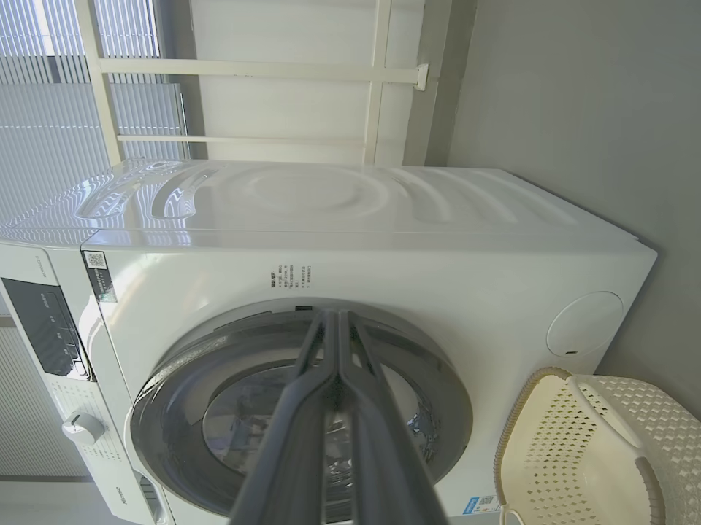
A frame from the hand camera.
> is point (x=688, y=132) further away than 200 mm from cam
Yes.
> What depth does the camera see point (x=556, y=88) at?
648 mm.
> Distance, point (x=556, y=88) to point (x=442, y=437)?
622 mm.
> Check if point (x=160, y=294) is closer to camera than point (x=323, y=192).
Yes.
> How far from the camera would you say point (x=193, y=119) is?
1087 mm.
> How far are point (x=688, y=132) and point (x=160, y=294) from each other?
636 mm.
> Work out how far point (x=137, y=51) is from the camera's viewpoint.
972 mm.
> How long would a straight line from point (x=137, y=51) to point (x=323, y=192) be?
901 mm.
